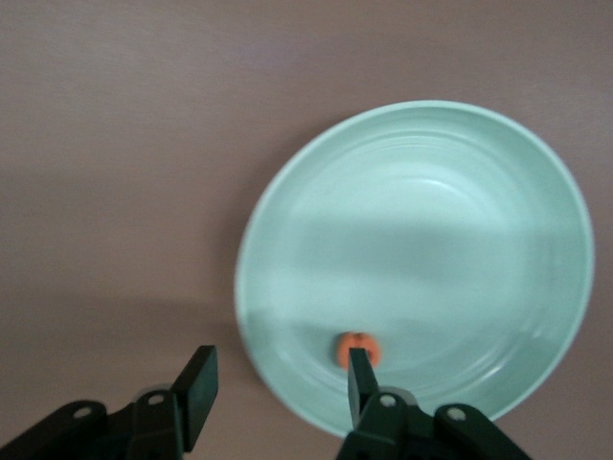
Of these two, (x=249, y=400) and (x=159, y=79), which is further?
(x=249, y=400)

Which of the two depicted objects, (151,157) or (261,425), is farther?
(261,425)

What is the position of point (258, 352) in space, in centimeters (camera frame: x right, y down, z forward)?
(-2.9, 6.8, 20.9)

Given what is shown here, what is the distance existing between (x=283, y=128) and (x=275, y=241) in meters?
0.063

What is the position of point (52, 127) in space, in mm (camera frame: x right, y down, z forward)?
(-139, -56, 199)

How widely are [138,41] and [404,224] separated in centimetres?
17.6

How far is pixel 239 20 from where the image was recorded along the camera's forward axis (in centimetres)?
19.4

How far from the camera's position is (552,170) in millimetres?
196

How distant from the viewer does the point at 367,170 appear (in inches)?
8.15

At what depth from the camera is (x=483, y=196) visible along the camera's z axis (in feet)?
0.703

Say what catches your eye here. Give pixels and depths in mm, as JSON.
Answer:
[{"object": "green plate", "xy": [431, 231], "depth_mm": 218}]

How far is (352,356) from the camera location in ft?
0.475

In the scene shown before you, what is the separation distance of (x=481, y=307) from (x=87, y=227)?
0.240m

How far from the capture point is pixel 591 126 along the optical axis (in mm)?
217

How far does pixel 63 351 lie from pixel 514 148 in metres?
0.287

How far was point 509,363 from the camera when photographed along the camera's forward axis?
0.229 m

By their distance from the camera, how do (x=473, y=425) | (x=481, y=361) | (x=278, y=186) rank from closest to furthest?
(x=473, y=425) → (x=278, y=186) → (x=481, y=361)

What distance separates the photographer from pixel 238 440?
0.245 m
